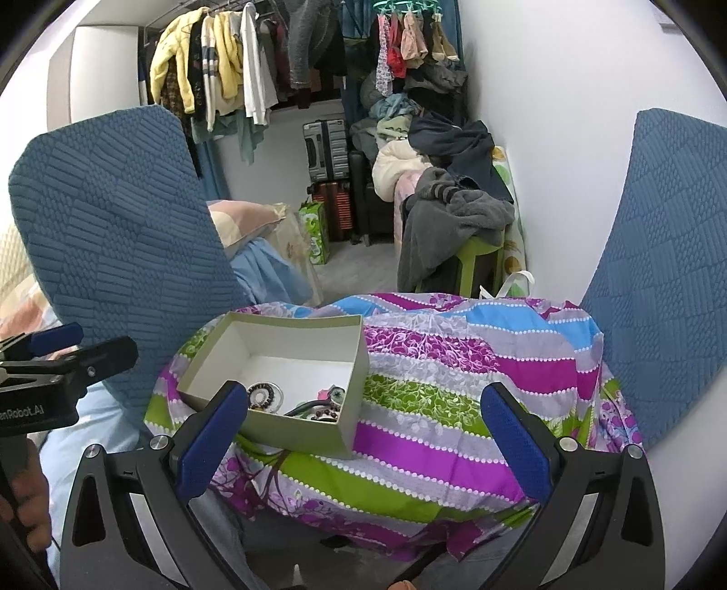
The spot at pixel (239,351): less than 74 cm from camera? Yes
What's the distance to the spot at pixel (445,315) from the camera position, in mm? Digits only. 530
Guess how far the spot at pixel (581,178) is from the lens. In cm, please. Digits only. 48.2
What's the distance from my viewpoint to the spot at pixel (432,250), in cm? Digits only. 86.9
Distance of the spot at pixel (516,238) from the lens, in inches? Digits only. 35.5
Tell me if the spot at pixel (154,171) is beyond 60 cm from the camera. No
